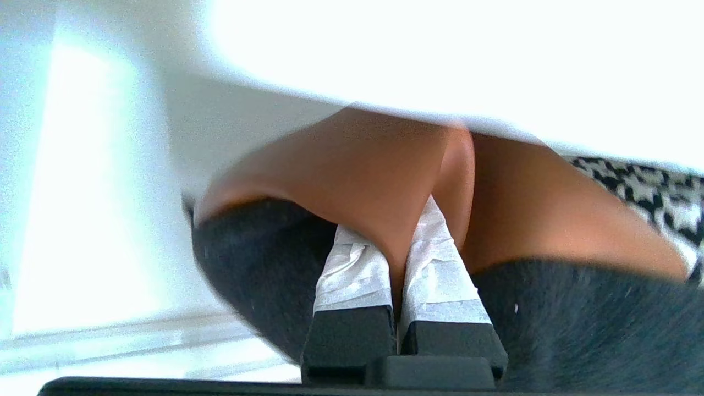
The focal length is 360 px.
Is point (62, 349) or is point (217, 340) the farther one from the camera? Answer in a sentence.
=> Of point (62, 349) and point (217, 340), the one farther from the camera is point (217, 340).
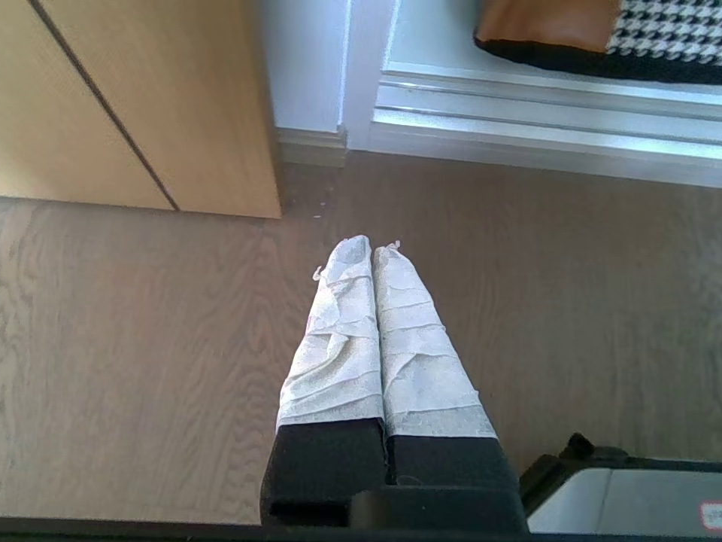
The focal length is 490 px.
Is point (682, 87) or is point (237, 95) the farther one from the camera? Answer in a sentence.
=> Of point (682, 87) and point (237, 95), the one farther from the camera is point (682, 87).
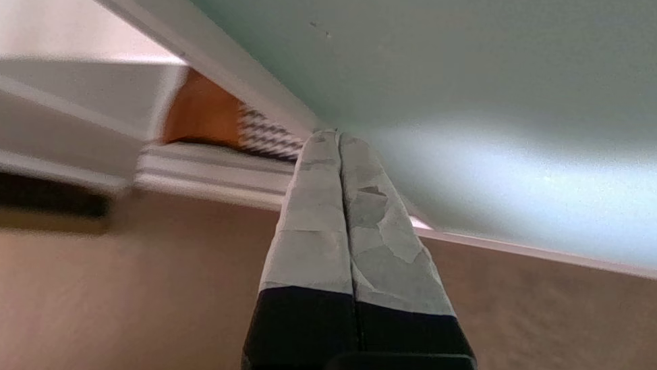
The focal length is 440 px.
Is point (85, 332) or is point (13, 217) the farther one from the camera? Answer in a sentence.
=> Of point (85, 332) and point (13, 217), the one farther from the camera is point (85, 332).
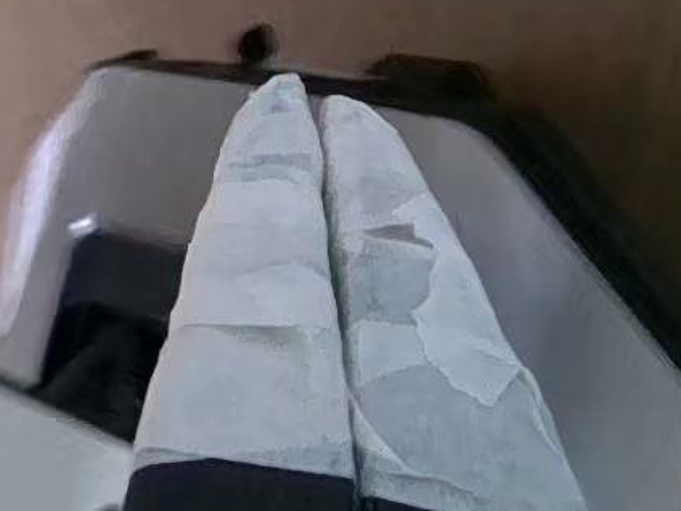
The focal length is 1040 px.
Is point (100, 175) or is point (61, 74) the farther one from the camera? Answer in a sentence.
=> Of point (100, 175) and point (61, 74), the one farther from the camera is point (61, 74).
